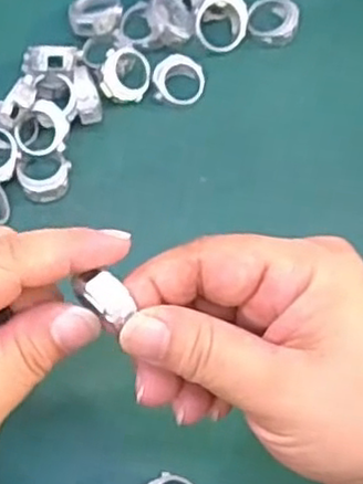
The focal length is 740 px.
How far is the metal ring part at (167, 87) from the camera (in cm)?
37.0
